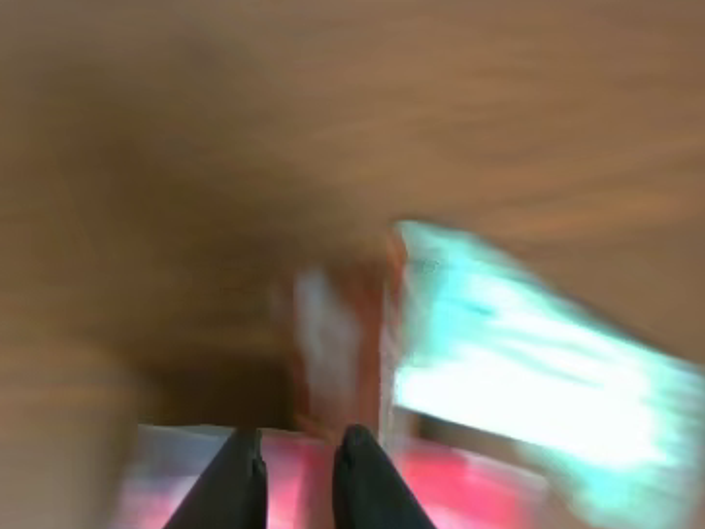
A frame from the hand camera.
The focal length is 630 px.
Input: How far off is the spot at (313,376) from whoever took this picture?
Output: That's 25.8 cm.
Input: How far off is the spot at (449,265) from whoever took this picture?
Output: That's 28.3 cm.
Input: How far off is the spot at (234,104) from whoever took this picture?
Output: That's 27.2 cm.
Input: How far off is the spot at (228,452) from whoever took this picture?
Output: That's 8.1 cm.
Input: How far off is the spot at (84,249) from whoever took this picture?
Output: That's 24.4 cm.
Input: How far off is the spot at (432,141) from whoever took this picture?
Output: That's 29.3 cm.
